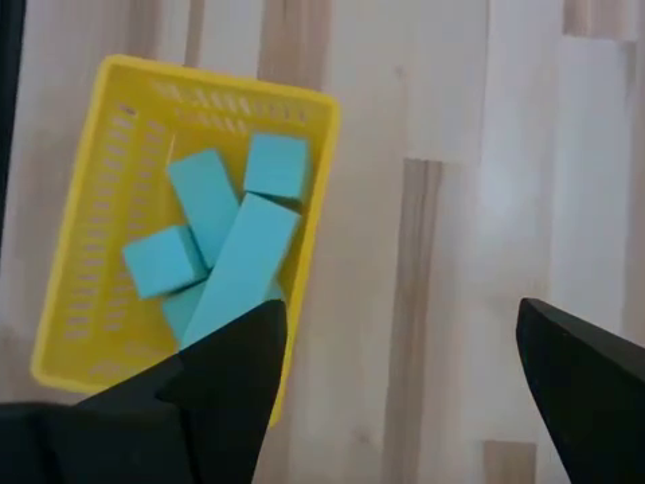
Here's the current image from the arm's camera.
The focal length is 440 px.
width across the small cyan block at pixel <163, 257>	3 cm
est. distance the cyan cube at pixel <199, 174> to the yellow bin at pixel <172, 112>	4 cm
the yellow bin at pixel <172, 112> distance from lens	24 cm
